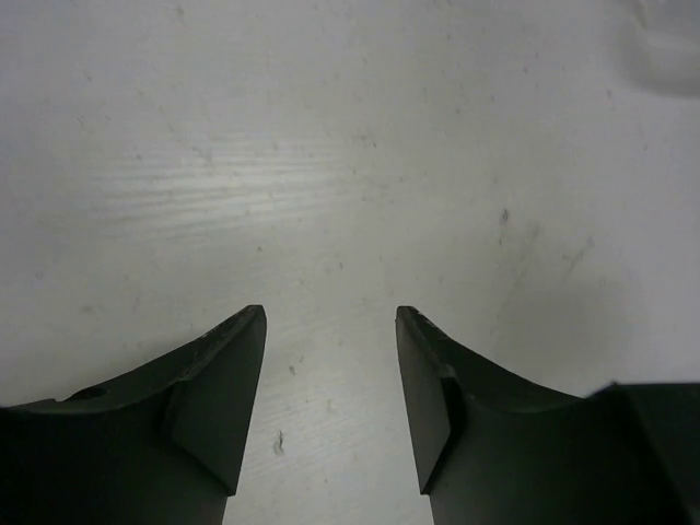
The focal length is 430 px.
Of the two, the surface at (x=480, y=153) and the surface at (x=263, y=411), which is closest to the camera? The surface at (x=263, y=411) is closer.
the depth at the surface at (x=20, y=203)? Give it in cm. About 15.7 cm from the camera.
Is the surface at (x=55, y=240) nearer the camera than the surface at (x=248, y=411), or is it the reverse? the surface at (x=248, y=411)
